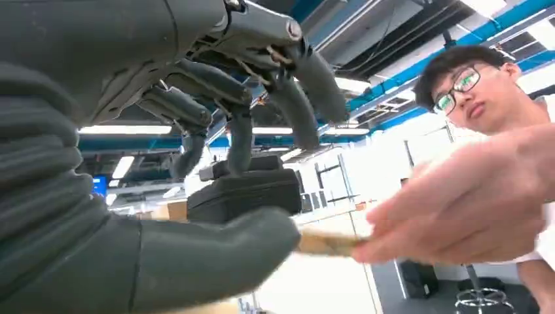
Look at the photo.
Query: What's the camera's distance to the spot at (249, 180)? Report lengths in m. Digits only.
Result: 0.619
